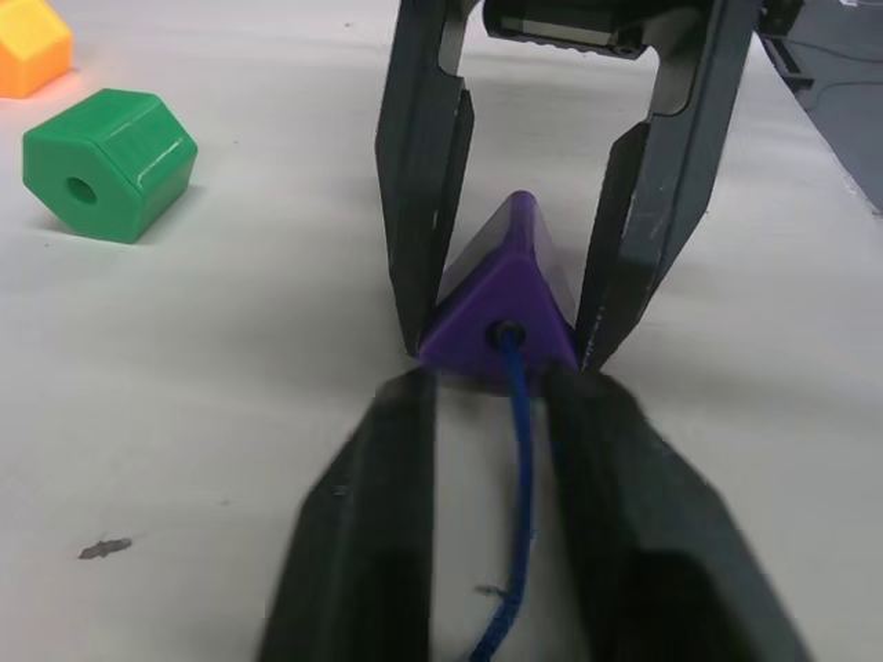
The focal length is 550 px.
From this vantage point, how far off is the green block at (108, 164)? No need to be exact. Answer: 13 cm
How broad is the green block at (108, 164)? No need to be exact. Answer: 4 cm
